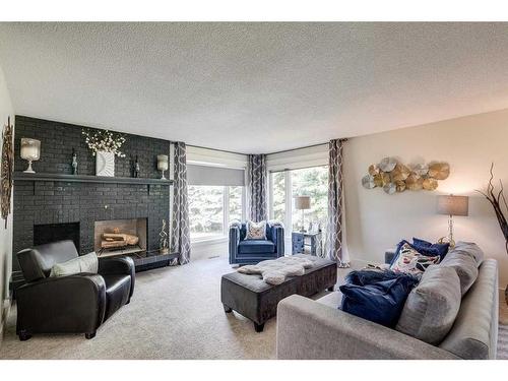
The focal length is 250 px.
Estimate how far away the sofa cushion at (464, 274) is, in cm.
170.4
